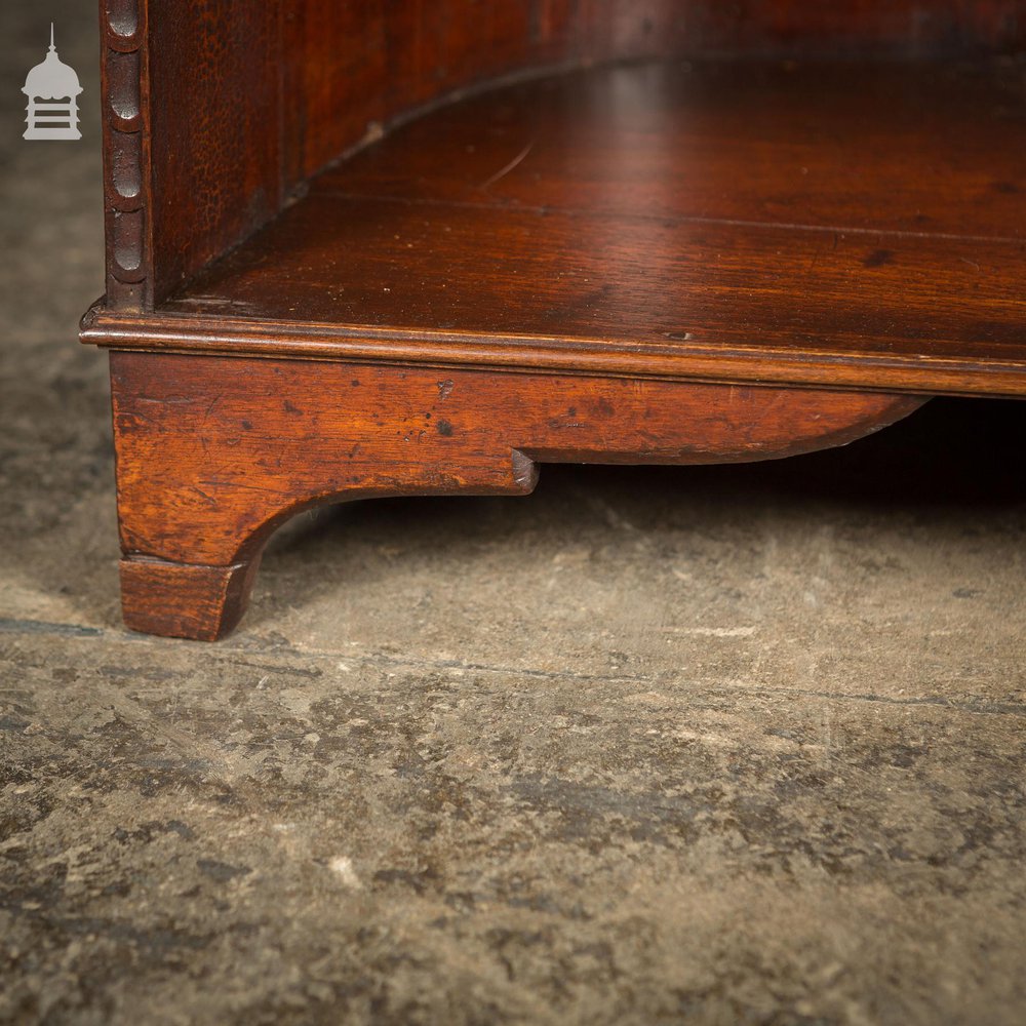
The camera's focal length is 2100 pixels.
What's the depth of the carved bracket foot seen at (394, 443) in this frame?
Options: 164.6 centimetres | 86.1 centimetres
86.1 centimetres
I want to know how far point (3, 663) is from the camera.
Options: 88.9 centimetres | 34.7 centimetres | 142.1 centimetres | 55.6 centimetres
88.9 centimetres
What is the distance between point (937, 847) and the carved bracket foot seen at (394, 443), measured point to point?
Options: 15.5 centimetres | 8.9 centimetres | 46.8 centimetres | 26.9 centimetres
26.9 centimetres
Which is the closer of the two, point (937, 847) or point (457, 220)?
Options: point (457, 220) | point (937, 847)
point (937, 847)
